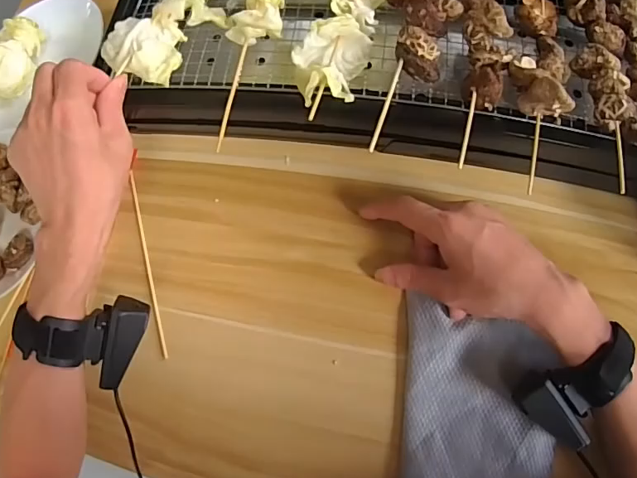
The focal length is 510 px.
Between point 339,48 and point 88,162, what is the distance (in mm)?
223

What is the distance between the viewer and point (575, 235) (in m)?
0.40

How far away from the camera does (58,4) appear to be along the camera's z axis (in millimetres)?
517

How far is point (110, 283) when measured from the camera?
44.0 cm

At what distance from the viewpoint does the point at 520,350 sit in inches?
15.04

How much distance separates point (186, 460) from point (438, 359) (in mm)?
221

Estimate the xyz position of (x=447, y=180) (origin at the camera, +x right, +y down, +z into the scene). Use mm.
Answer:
(116, -52, 444)

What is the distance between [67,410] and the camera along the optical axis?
32.7 cm

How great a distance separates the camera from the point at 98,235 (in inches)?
12.58

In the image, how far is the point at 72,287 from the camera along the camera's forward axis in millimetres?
313

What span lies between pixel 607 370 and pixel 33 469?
1.332ft

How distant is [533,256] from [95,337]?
0.32 meters

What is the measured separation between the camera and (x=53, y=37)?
21.60 inches

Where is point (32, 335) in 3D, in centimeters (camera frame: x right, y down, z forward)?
(-19.3, 6.4, 30.3)

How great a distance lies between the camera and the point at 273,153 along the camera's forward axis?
0.47 meters

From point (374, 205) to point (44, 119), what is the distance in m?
0.26

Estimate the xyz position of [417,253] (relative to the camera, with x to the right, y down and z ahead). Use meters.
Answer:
(0.080, 0.011, 0.405)
